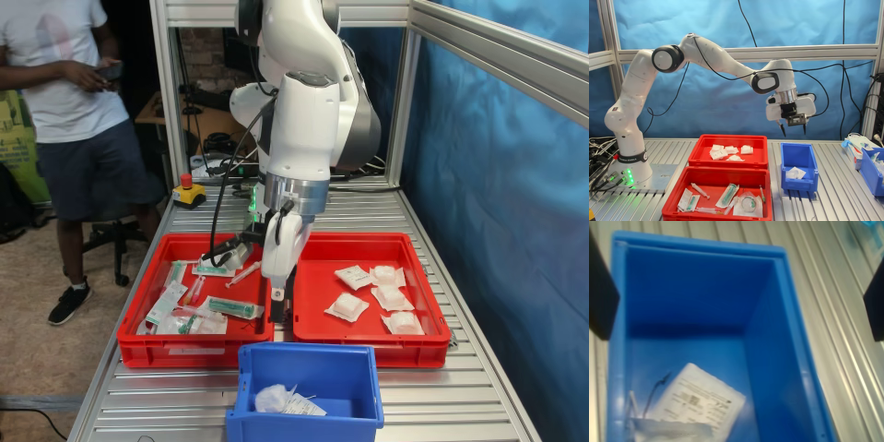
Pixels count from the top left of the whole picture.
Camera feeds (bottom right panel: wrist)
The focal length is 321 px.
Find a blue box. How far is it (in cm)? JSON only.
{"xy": [785, 353], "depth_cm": 27.4}
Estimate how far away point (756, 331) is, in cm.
34.8
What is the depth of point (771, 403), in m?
0.307
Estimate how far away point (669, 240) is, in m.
0.276
